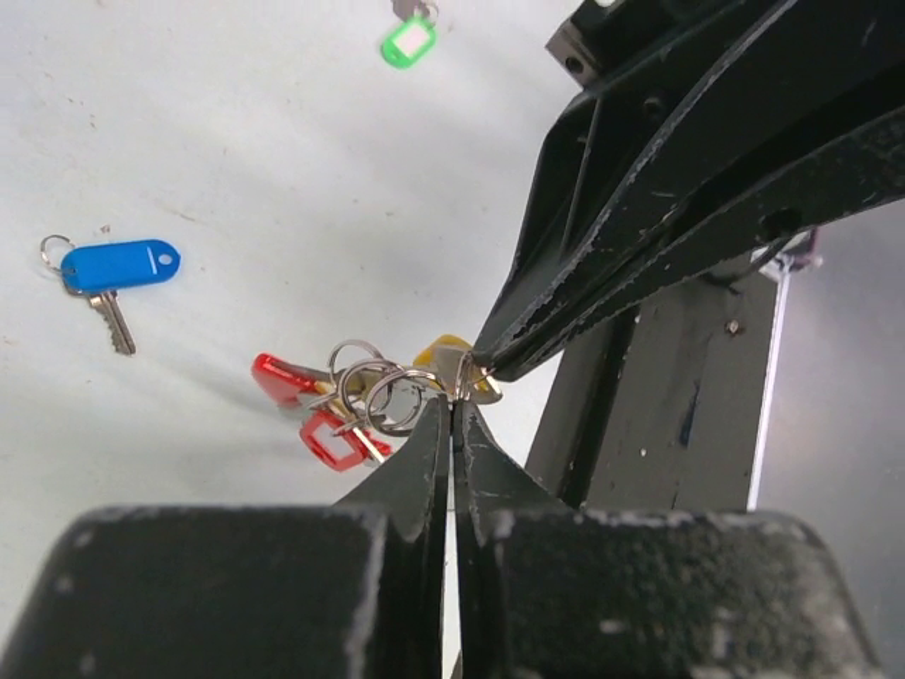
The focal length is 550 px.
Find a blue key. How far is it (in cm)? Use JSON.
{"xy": [108, 268], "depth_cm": 25.3}
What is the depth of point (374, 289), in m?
0.309
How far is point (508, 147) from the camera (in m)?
0.378
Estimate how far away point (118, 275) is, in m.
0.254
